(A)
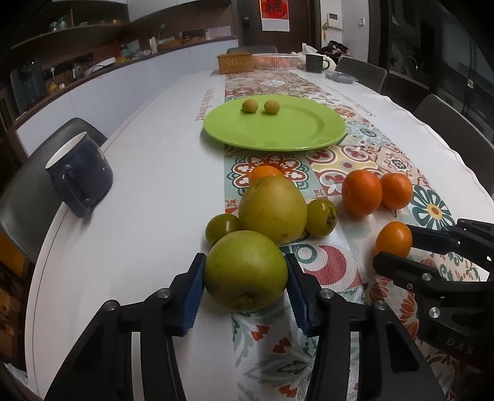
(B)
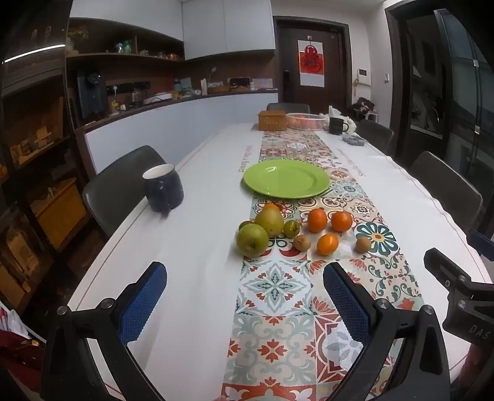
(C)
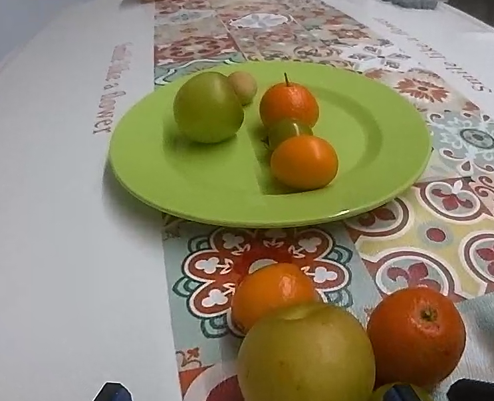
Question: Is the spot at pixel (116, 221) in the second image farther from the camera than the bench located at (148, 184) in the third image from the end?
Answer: yes

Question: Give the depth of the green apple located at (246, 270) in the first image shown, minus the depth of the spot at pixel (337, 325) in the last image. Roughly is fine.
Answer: -36 mm

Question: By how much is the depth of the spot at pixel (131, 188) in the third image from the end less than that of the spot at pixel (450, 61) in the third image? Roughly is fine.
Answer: 224 mm

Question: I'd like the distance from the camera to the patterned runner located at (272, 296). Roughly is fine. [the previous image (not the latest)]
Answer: approximately 229 mm

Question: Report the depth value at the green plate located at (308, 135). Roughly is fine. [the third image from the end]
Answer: approximately 244 mm

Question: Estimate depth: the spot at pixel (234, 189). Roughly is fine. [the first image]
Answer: approximately 191 mm

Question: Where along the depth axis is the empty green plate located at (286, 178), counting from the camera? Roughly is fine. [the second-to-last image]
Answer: approximately 488 mm

